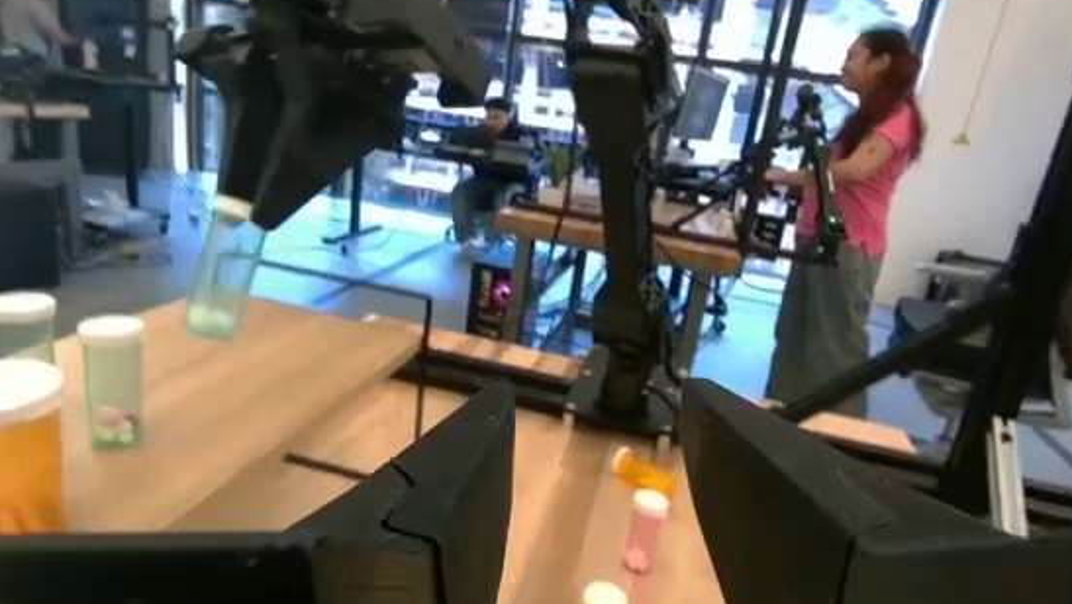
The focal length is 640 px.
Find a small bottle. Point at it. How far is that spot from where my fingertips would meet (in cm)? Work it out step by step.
Where the fingertips would meet: pixel (596, 409), depth: about 11.0 cm
Small bottle: pixel (110, 334), depth: about 29.4 cm
Forward = object depth - fingertip depth = 29.4 - 11.0 = 18.4 cm
Right of the fingertips: about -21.0 cm
Down from the fingertips: about -0.2 cm
Total distance = sqrt(forward^2 + right^2 + down^2) = sqrt(18.4^2 + (-21.0)^2 + (-0.2)^2) = 27.9 cm
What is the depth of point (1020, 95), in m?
3.463
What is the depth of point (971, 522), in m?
0.060
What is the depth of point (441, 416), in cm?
70.0
